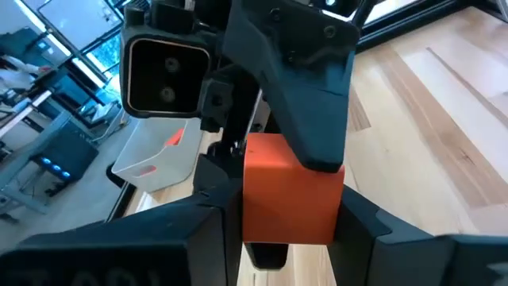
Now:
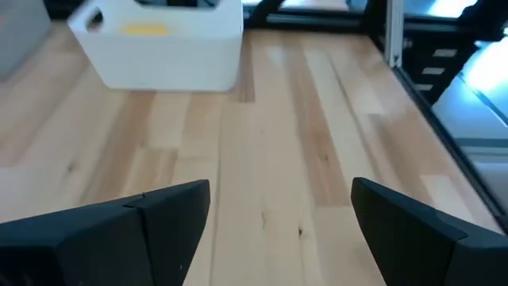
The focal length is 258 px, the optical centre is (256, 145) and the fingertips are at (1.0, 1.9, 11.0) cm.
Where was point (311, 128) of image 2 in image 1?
[437, 130]
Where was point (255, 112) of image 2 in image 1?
[374, 135]
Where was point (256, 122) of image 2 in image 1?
[378, 144]
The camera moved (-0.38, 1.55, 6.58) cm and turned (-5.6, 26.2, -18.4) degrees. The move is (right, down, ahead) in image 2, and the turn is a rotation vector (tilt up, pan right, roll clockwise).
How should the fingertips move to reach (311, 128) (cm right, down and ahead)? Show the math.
In image 1: (437, 130)
Lens distortion: small, but the shift is too small to rely on once the turn is undone
Estimated depth ≈ 32.5 cm
Right of the camera = (x - centre x) · depth / focal length = (311 - 256) · 32.5 / 258 = 6.9 cm
Down from the camera = (y - centre y) · depth / focal length = (128 - 145) · 32.5 / 258 = -2.1 cm
From the fingertips = (right, down, depth) - fingertips = (6.9, -2.1, 32.5) - (1.0, 1.9, 11.0) = (5.9, -4.0, 21.5) cm
Is that point where the fingertips would close? no
